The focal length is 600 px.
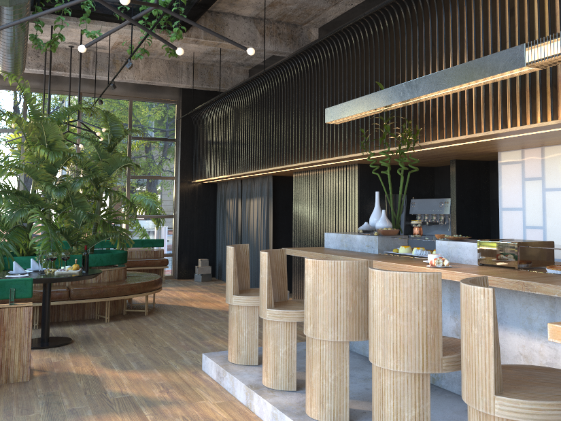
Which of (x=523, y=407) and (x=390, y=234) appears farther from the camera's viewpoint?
(x=390, y=234)

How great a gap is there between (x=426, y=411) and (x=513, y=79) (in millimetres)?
2726

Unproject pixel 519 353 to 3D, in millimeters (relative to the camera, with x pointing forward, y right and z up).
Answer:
(3655, 1466, -879)

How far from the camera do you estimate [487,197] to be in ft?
23.3

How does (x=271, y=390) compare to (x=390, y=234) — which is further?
(x=390, y=234)

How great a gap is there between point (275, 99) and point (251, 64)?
149 inches

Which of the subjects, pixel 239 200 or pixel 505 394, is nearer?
pixel 505 394

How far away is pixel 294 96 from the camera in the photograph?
828 centimetres

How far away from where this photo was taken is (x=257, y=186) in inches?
426

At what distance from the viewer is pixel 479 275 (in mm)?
3406

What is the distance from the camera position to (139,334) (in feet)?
24.0

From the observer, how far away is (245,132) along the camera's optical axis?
33.3 feet

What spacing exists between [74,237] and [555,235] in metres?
6.39

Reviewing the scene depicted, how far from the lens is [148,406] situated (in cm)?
464

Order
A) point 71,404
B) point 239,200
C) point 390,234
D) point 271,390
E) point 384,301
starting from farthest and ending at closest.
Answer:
point 239,200, point 390,234, point 71,404, point 271,390, point 384,301

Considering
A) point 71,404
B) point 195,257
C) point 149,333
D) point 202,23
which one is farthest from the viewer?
point 195,257

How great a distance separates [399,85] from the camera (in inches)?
191

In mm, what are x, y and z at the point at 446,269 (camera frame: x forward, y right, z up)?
(3728, 1036, -371)

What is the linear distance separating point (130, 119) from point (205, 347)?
744cm

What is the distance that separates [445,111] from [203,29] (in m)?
2.22

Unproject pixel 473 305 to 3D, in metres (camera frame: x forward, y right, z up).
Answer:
(2.38, 0.77, -0.38)

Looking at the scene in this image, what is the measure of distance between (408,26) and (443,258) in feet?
9.33

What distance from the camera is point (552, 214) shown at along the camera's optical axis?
5384mm
